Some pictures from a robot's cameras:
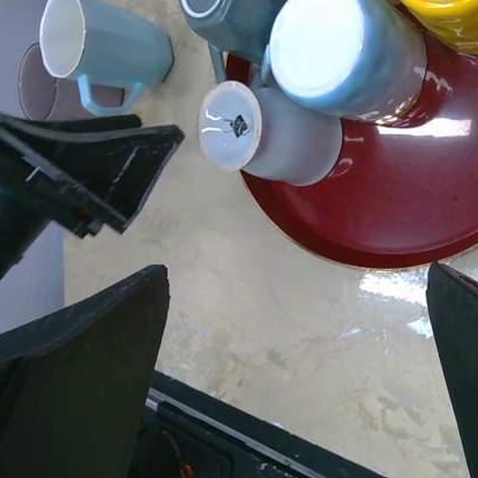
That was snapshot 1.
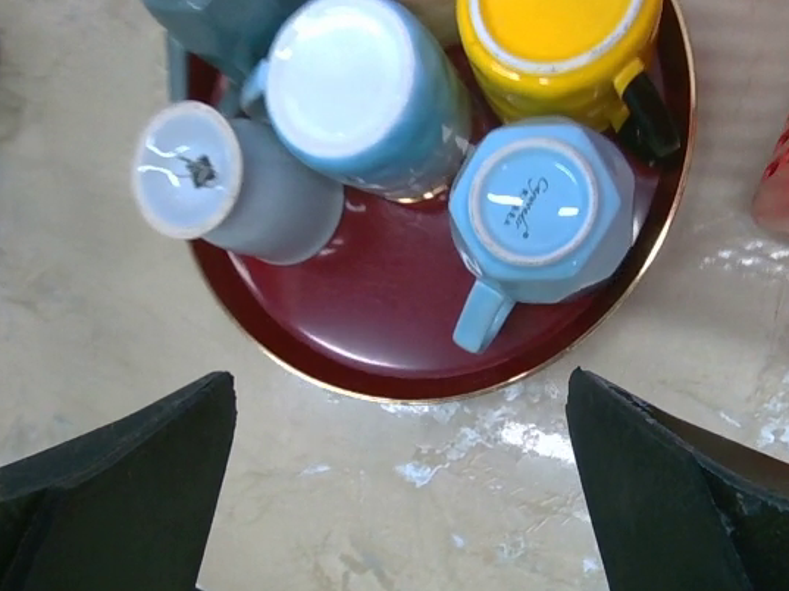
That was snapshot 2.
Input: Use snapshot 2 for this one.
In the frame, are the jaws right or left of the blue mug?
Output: left
